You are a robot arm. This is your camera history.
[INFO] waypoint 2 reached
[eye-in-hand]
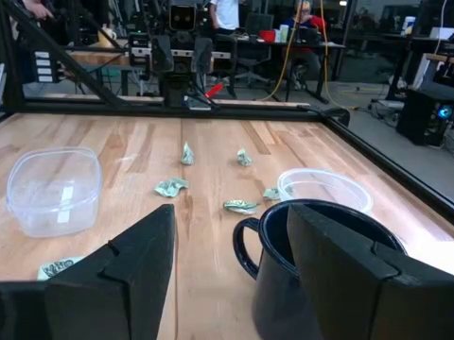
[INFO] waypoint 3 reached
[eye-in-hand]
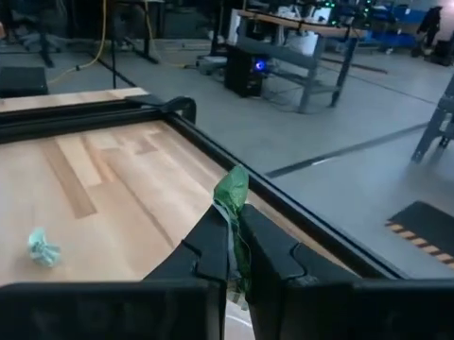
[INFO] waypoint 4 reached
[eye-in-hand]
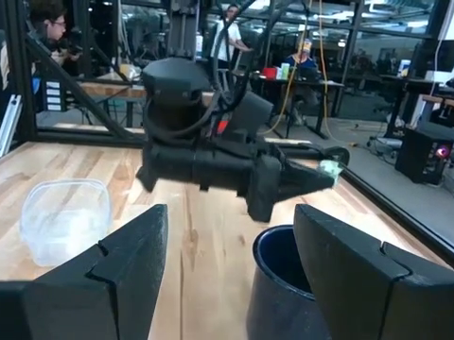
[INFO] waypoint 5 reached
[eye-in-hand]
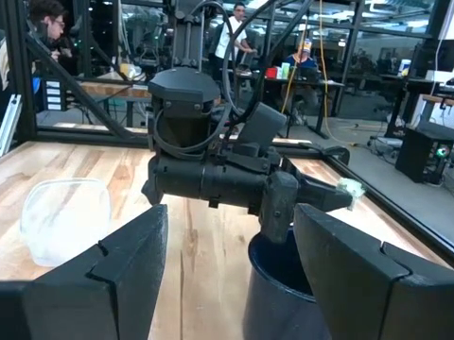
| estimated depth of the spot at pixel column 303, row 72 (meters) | 3.951 |
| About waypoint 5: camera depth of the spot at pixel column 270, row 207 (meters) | 0.243 |
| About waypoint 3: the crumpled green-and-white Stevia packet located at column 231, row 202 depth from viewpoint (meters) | 0.108 |
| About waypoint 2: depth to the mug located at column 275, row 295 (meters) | 0.216 |
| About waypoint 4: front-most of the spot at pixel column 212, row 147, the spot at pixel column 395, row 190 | spot at pixel column 212, row 147 |
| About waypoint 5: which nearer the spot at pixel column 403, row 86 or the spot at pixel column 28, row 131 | spot at pixel column 28, row 131 |
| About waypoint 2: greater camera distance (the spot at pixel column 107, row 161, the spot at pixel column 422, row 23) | spot at pixel column 422, row 23 |
